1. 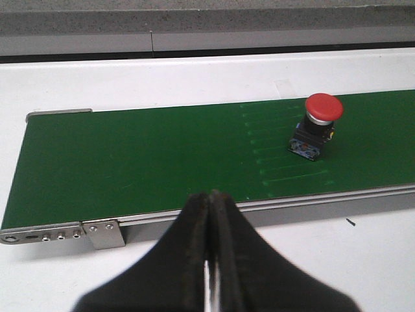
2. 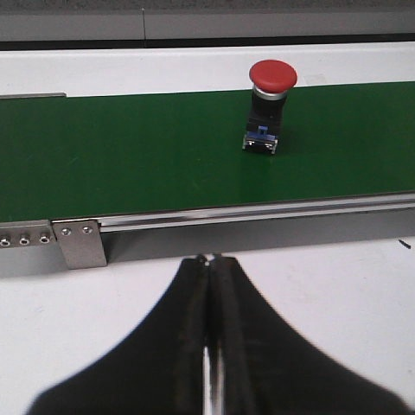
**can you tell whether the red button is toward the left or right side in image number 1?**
right

